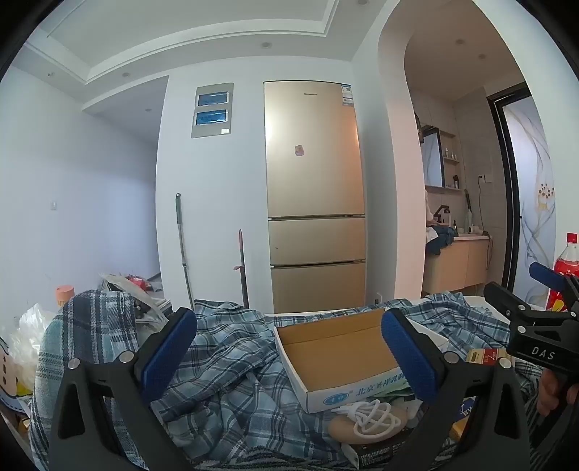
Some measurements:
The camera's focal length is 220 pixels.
Along the camera's viewing axis, the open cardboard box located at (336,351) is 347 mm out.
The depth of the gold three-door fridge located at (313,195) exceeds that of the point at (166,304) by 650 mm.
Between the blue plaid shirt located at (224,377) and the point at (192,169), the one more in the foreground is the blue plaid shirt located at (224,377).
The point at (436,303) appears at a camera distance of 410 mm.
Depth-wise, of the point at (373,235) and the point at (401,137), the nearer is the point at (401,137).
Taking depth into account, the open cardboard box located at (336,351) and the gold three-door fridge located at (313,195) are 893 mm apart.
